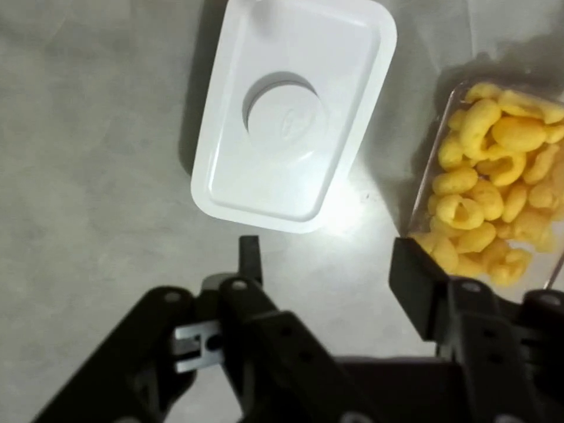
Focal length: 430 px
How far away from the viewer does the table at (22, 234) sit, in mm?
341
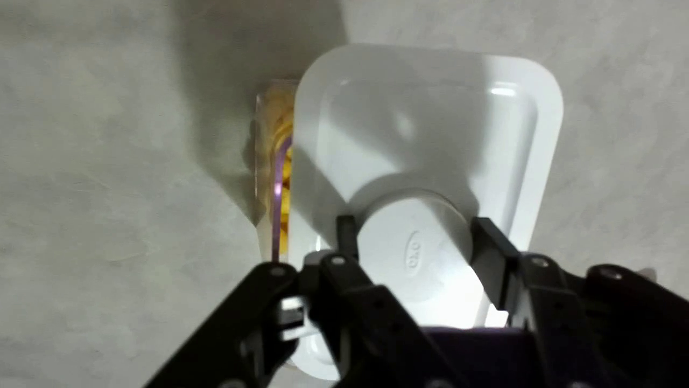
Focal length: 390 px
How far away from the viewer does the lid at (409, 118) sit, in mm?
152
